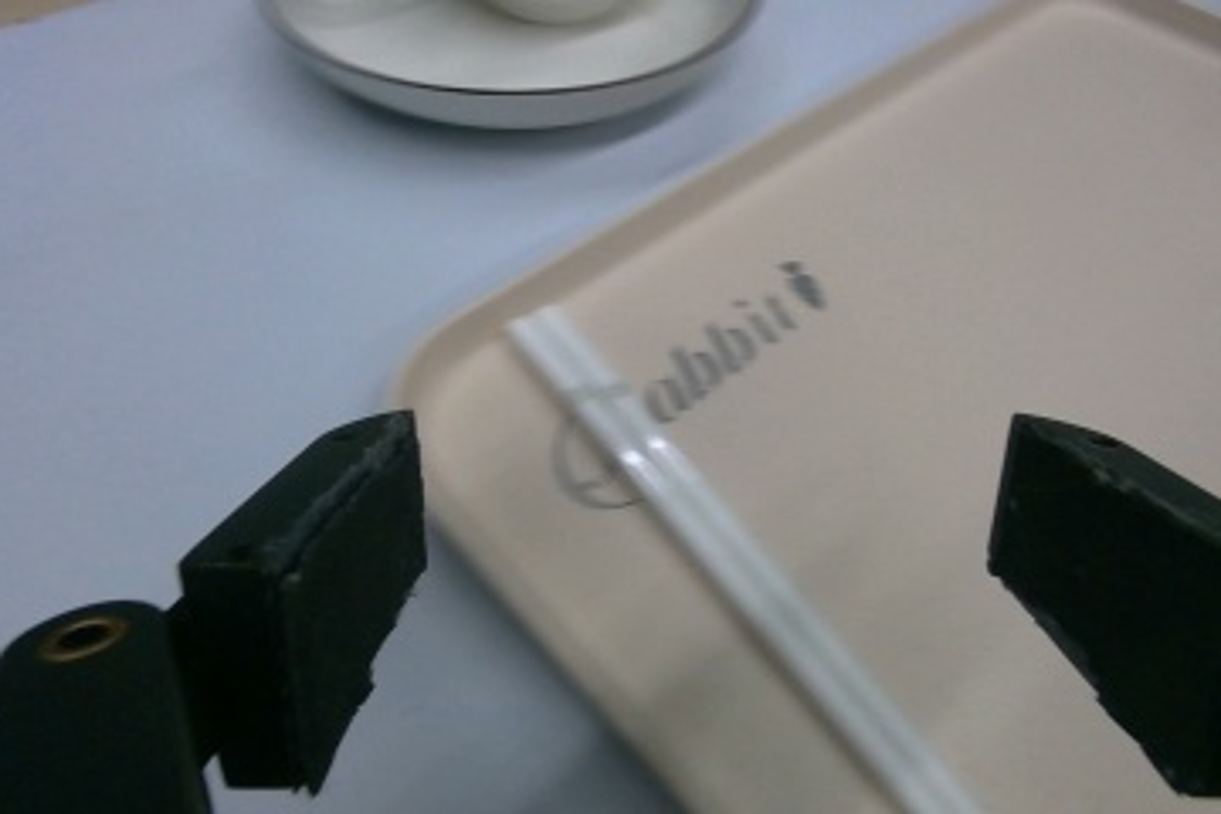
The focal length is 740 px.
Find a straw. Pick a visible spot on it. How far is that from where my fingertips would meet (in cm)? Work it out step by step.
Where the fingertips would meet: pixel (707, 456), depth ≈ 11.4 cm
Straw: pixel (690, 510), depth ≈ 18.1 cm
Forward = object depth - fingertip depth = 18.1 - 11.4 = 6.7 cm
Right of the fingertips ≈ 0.1 cm
Down from the fingertips ≈ 1.8 cm
Total distance = √(forward² + right² + down²) = √(6.7² + 0.1² + 1.8²) = 6.9 cm
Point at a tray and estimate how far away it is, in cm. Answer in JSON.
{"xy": [1029, 289], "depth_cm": 22.9}
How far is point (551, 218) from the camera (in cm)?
24.0
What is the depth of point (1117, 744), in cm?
15.5
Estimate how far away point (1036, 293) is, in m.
0.23
